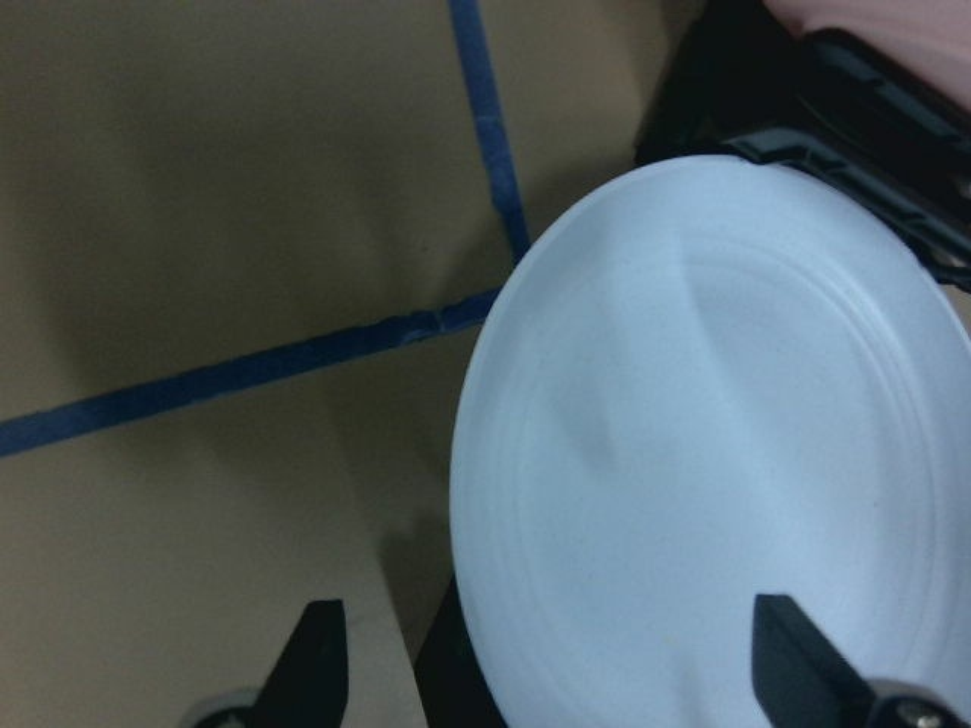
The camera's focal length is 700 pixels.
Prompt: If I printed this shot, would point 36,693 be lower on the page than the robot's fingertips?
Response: yes

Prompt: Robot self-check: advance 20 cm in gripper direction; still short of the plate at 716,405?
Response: no

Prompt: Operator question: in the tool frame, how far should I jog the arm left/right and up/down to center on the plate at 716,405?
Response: 6.2 cm to the right / 3.6 cm up

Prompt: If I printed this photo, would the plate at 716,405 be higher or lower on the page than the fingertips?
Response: higher

